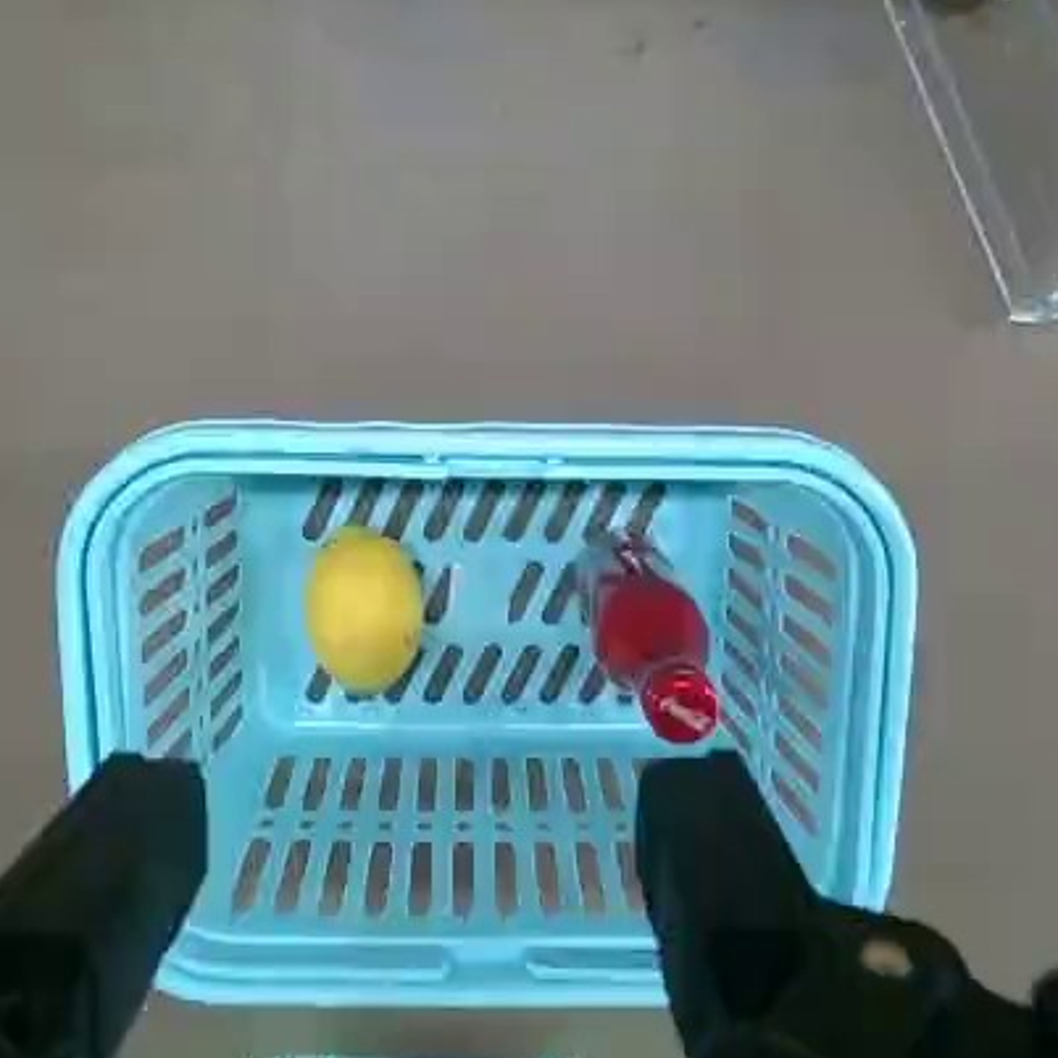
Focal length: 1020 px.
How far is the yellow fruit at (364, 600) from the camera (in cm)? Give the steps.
Real size ≈ 8.3 cm
Edges: (364, 530), (364, 693)
Size in the image = 693 − 530 = 163 px
Depth = focal length × real size ÷ size in the image = 1020 × 8.3 ÷ 163 = 51.9 cm
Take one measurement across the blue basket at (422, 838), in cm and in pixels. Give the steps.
Real size ≈ 32.1 cm
Edges: (64, 710), (907, 722)
Size in the image = √((907 − 64)² + (722 − 710)²) = 843 px
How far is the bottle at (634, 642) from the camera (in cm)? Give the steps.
Real size ≈ 4.9 cm
Edges: (596, 655), (703, 619)
Size in the image = √((703 − 596)² + (655 − 619)²) = 113 px
Depth = focal length × real size ÷ size in the image = 1020 × 4.9 ÷ 113 = 44.2 cm
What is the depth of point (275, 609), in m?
0.559
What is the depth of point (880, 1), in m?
0.517
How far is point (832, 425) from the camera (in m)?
0.552
